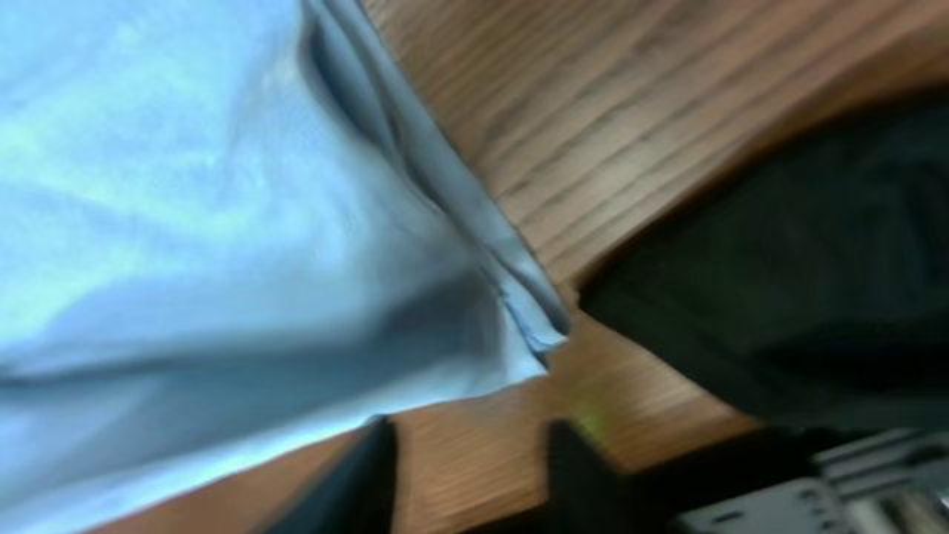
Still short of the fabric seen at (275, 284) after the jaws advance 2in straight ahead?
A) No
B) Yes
B
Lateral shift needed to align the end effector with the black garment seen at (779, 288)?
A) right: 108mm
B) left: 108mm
A
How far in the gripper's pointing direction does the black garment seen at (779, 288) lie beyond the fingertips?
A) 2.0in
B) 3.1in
B
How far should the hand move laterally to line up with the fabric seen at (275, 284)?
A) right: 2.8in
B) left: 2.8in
B
